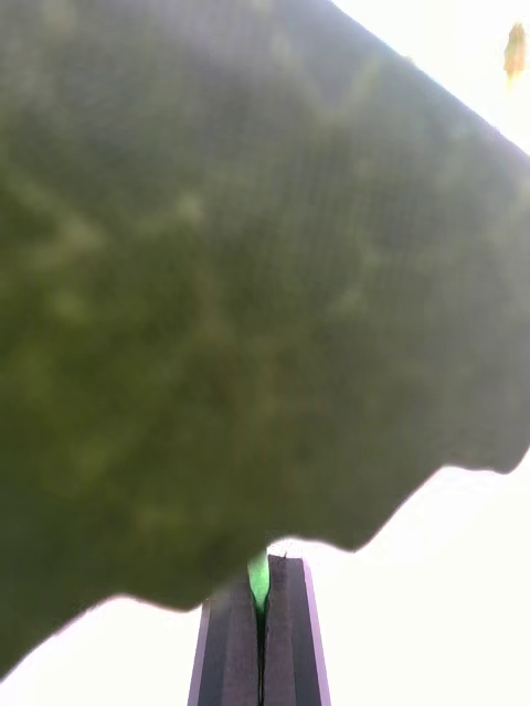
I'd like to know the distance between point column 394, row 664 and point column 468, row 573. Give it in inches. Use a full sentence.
Taking depth into account, point column 394, row 664 and point column 468, row 573 are 2.6 in apart.
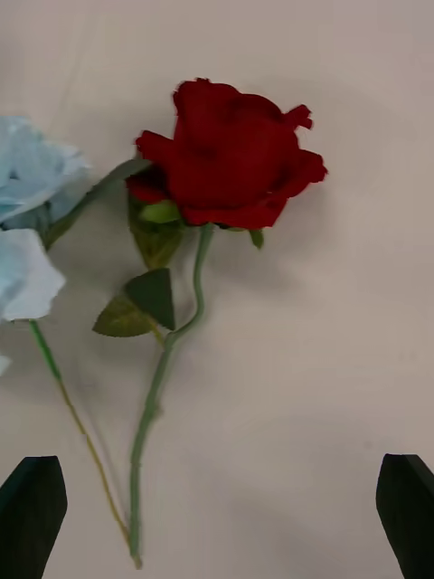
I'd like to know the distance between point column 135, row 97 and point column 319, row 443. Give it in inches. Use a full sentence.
Taking depth into account, point column 135, row 97 and point column 319, row 443 are 9.7 in apart.
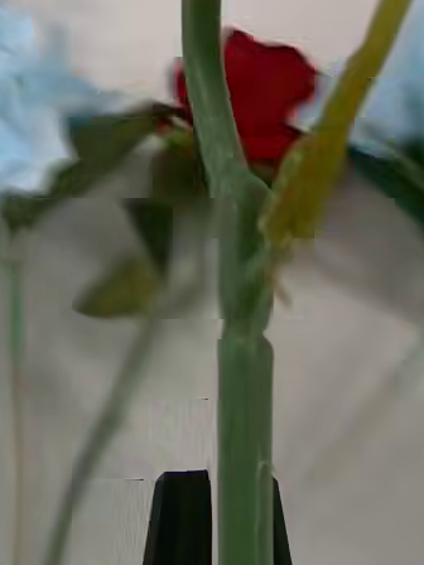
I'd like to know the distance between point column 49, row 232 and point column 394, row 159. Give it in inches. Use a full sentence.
Taking depth into account, point column 49, row 232 and point column 394, row 159 are 8.0 in apart.
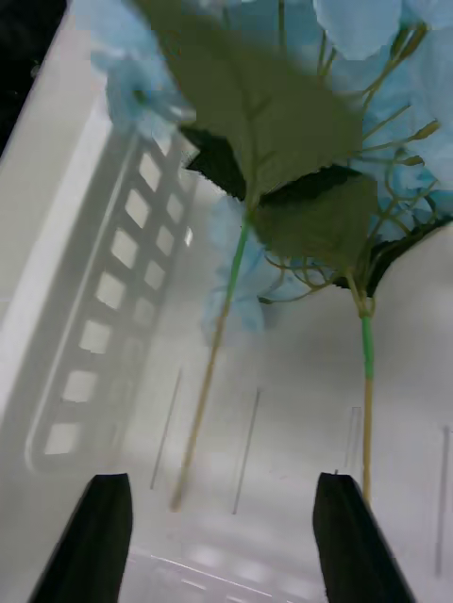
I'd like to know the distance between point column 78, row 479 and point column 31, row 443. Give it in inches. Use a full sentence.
Taking depth into account, point column 78, row 479 and point column 31, row 443 are 2.1 in apart.
